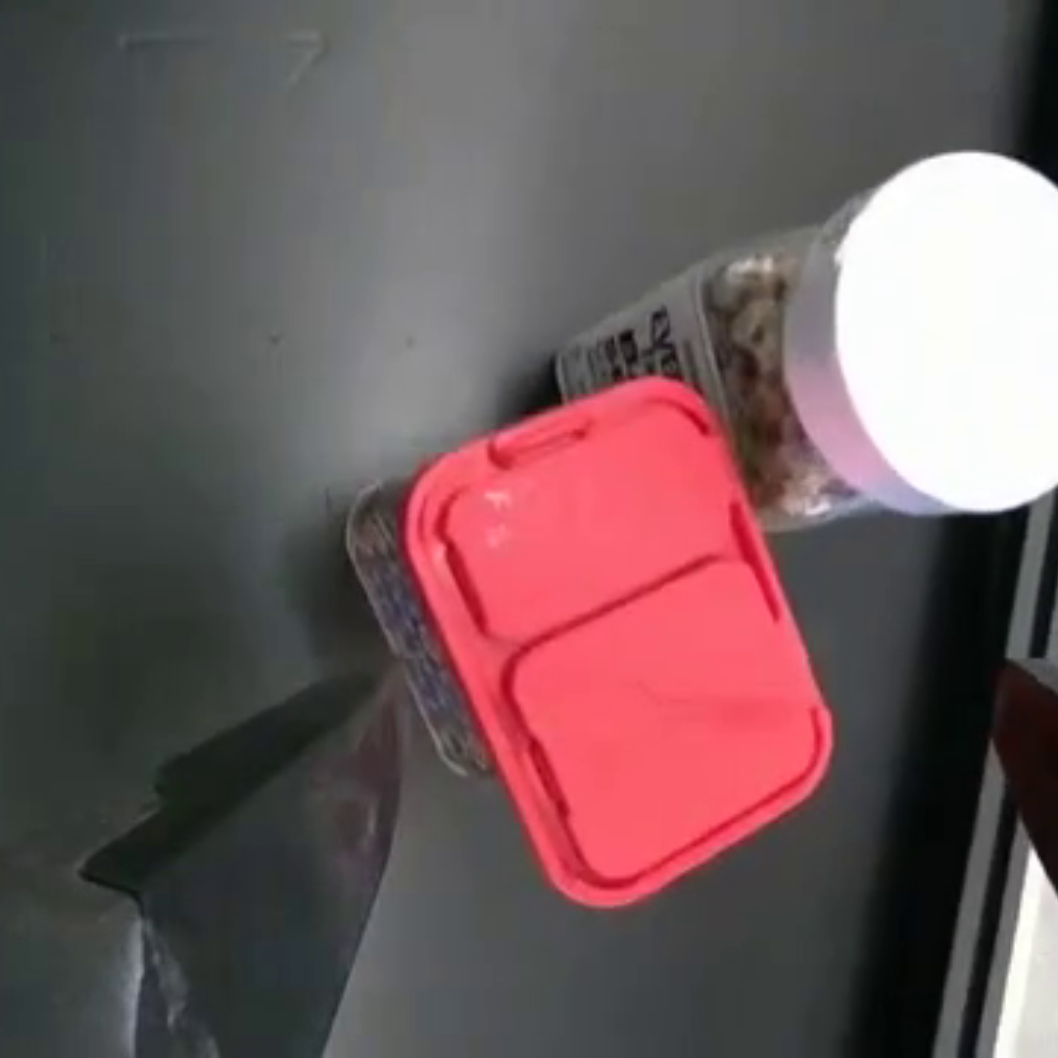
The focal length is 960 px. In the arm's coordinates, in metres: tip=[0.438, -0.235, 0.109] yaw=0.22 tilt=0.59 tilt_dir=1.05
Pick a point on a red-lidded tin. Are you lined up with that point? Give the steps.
Red-lidded tin: at (615, 677)
Where the gripper would land: (636, 681)
Offset right in the image ≈ -0.003 m
Offset up in the image ≈ 0.001 m
Image right, in the arm's axes = (cos(yaw), sin(yaw)) = (cos(0.22), sin(0.22)) = (0.976, 0.218)
Image up, in the arm's axes = (-sin(yaw), cos(yaw)) = (-0.218, 0.976)
Move = offset right × image right + offset up × image up = -0.003 × (0.976, 0.218) + 0.001 × (-0.218, 0.976) = (-0.003, 0.000) m
New position = tip + move = (0.438, -0.235) + (-0.003, 0.000) = (0.435, -0.235) m
Distance to move = √((-0.003)² + 0.000²) = 0.003 m
Lined up (within 0.02 m)? 0.003 < 0.02, so yes
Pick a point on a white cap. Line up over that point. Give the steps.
White cap: at (968, 330)
Where the gripper would land: (636, 681)
Offset right in the image ≈ 0.030 m
Offset up in the image ≈ 0.044 m
Image right, in the arm's axes = (cos(yaw), sin(yaw)) = (cos(0.22), sin(0.22)) = (0.976, 0.218)
Image up, in the arm's axes = (-sin(yaw), cos(yaw)) = (-0.218, 0.976)
Move = offset right × image right + offset up × image up = 0.030 × (0.976, 0.218) + 0.044 × (-0.218, 0.976) = (0.020, 0.049) m
New position = tip + move = (0.438, -0.235) + (0.020, 0.049) = (0.458, -0.186) m
Distance to move = √(0.020² + 0.049²) = 0.053 m
Lined up before moving (within 0.02 m)? 0.053 ≥ 0.02, so no
